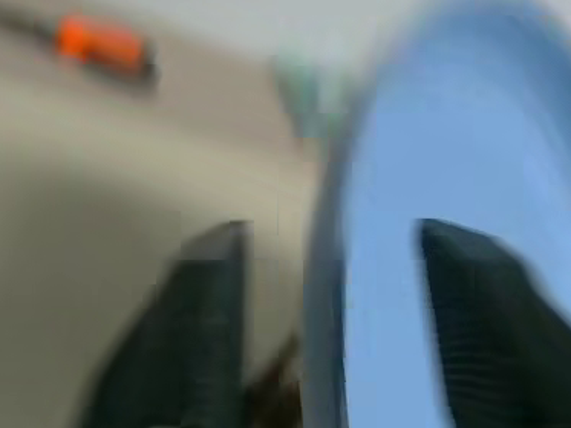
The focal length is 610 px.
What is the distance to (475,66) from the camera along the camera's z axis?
18.9cm

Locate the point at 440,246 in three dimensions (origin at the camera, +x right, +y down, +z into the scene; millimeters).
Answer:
(23, 5, 92)

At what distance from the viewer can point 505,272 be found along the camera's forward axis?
0.271 ft

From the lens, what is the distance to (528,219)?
0.227m

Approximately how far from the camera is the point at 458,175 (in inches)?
7.61

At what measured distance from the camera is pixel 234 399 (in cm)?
7.1

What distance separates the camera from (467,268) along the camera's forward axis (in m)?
0.084

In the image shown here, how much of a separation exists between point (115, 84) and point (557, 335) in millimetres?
481

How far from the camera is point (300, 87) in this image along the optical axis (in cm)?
67.7

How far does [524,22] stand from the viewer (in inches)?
7.55

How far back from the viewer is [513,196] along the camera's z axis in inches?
8.69

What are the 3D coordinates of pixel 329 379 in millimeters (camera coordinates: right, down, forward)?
(8, 29, 107)

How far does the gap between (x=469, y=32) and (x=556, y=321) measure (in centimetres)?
12.8

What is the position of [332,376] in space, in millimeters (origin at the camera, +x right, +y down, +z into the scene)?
(8, 28, 106)
